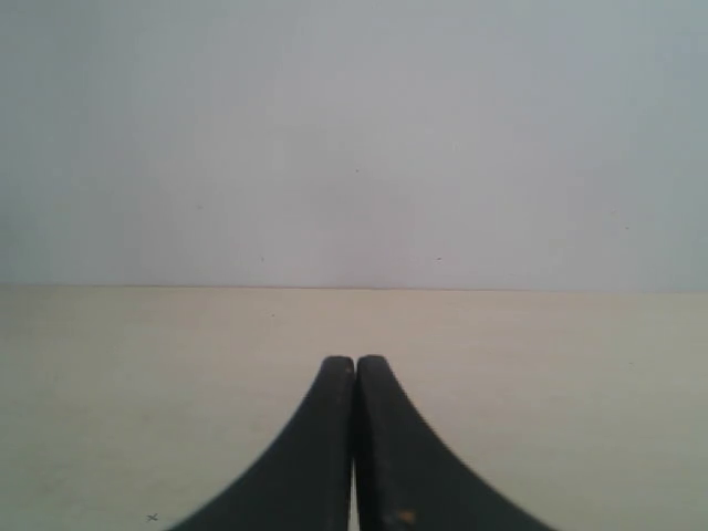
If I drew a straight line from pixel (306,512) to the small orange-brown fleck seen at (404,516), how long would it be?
0.011 meters
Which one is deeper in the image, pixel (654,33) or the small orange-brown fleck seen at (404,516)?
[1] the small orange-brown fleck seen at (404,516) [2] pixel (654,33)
[2] pixel (654,33)
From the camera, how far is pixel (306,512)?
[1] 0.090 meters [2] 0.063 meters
[2] 0.063 meters
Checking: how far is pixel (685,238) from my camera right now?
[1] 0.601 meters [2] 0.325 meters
[1] 0.601 meters
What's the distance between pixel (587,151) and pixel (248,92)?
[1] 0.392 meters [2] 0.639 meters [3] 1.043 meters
[1] 0.392 meters
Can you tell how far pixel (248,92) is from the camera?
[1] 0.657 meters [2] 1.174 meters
[1] 0.657 meters
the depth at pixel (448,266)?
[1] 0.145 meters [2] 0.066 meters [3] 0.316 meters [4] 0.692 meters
[4] 0.692 meters
